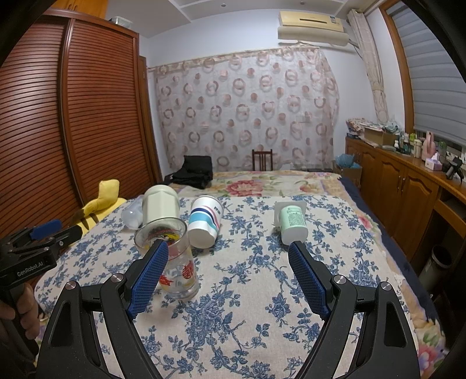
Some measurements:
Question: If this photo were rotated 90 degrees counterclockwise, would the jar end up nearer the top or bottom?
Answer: bottom

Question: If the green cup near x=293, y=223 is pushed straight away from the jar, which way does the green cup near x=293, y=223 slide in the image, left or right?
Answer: right

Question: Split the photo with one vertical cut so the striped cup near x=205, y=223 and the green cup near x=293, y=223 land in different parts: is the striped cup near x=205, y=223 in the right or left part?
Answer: left

